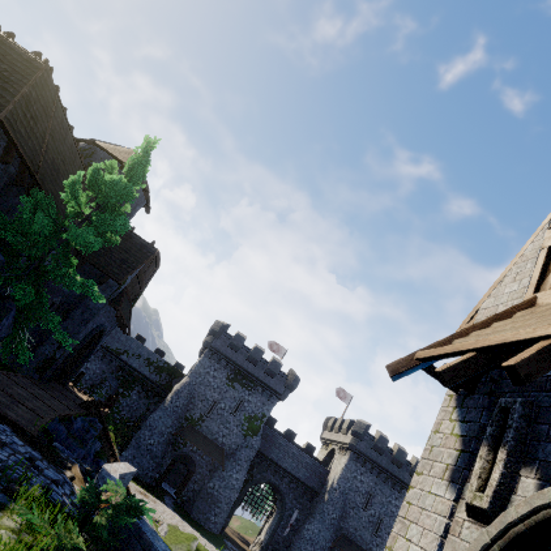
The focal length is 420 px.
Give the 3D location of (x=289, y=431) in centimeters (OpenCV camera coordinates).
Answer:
(173, 1943, 5480)

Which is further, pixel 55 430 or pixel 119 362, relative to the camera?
pixel 119 362

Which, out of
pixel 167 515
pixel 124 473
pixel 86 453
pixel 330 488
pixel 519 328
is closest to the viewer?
pixel 519 328

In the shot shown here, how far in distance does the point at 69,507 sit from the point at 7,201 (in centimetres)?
1036

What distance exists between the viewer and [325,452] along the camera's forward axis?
181ft

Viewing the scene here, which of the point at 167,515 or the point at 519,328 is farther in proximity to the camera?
the point at 167,515

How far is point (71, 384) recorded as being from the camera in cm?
2956

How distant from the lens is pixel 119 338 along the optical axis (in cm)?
4882

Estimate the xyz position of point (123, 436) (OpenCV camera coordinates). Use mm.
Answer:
(-16290, 17012, 46646)

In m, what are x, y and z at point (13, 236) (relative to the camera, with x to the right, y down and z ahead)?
(-7.36, -1.13, 11.76)

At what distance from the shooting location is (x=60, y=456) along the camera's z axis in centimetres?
1188

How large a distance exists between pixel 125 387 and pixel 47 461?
131 ft

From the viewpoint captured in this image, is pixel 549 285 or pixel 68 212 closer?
pixel 549 285

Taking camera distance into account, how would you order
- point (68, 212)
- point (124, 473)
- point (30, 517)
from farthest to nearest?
point (68, 212)
point (124, 473)
point (30, 517)

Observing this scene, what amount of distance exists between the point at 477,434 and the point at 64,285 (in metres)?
12.4

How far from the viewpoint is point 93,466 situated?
1876 centimetres

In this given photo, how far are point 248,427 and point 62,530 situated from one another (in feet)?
139

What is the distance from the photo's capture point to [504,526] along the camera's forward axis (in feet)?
12.3

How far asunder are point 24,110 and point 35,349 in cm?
1280

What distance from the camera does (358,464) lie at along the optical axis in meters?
48.7

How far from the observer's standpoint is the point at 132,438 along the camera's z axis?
46976 millimetres

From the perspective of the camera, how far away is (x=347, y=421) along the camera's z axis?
171ft

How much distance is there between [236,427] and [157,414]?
8.54 m
